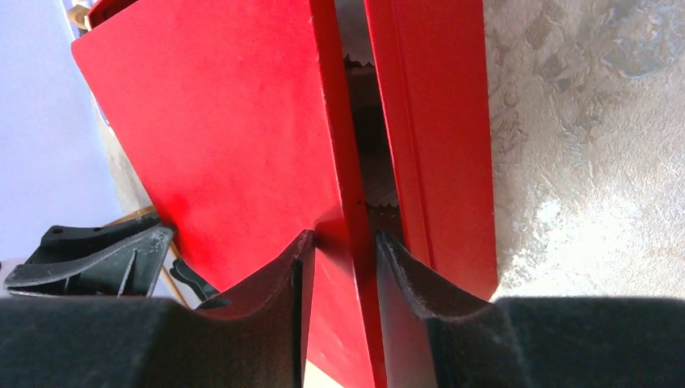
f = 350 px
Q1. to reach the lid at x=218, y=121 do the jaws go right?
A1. No.

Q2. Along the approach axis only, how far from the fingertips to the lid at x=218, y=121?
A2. The lid at x=218, y=121: 4.3 cm.

